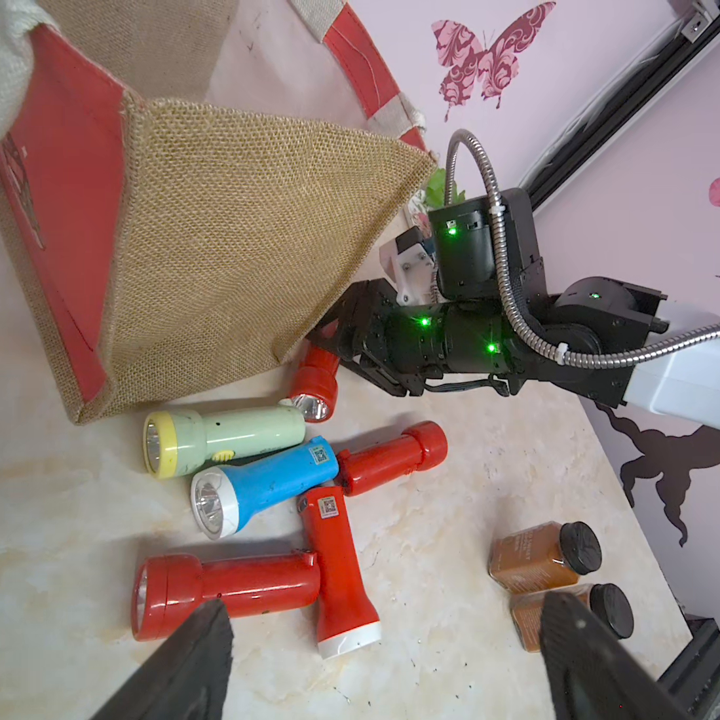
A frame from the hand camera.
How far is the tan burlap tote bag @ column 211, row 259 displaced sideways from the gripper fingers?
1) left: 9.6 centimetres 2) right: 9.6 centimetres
1) left: 9.6 centimetres

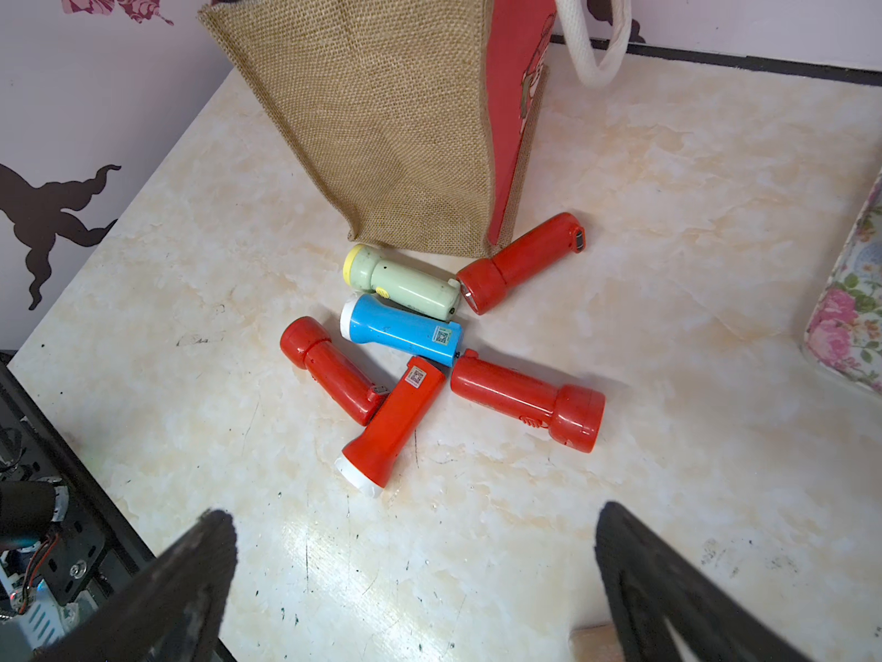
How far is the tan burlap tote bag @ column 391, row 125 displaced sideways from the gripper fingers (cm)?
Left: 2.0 centimetres.

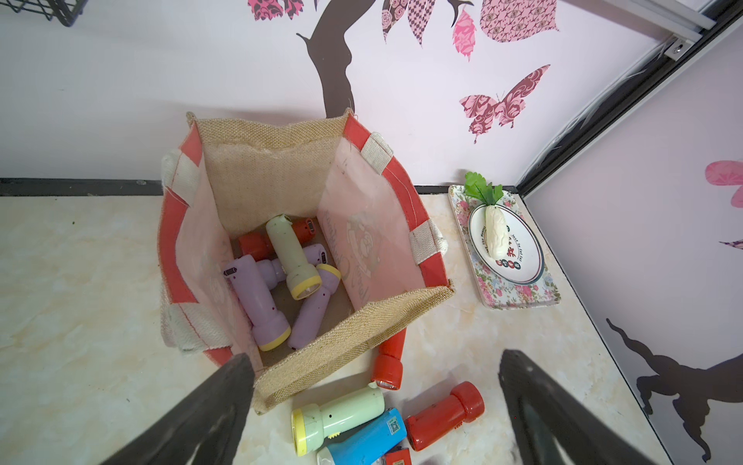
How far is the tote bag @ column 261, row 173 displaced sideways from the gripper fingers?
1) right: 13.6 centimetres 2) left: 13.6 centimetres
2) left: 13.6 centimetres

